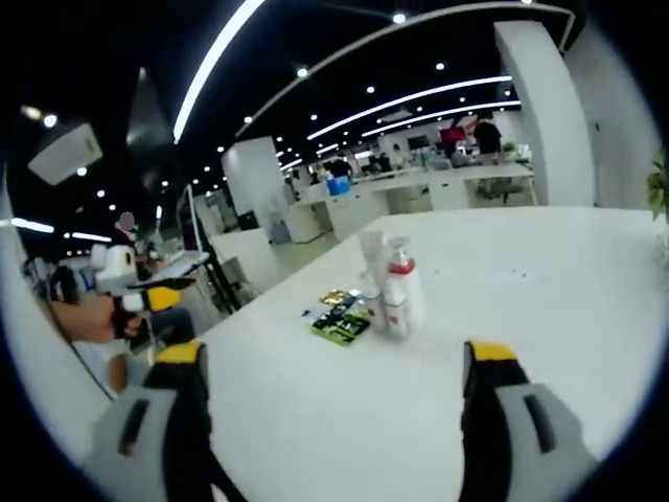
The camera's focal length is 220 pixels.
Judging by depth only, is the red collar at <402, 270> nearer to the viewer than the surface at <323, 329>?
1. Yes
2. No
1.
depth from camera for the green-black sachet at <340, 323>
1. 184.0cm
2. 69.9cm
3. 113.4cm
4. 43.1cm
4.
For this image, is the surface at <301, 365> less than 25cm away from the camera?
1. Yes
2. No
2.
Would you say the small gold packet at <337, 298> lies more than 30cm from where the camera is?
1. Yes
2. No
1.
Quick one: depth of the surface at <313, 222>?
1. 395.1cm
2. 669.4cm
1.
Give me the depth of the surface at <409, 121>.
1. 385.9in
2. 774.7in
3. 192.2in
3.
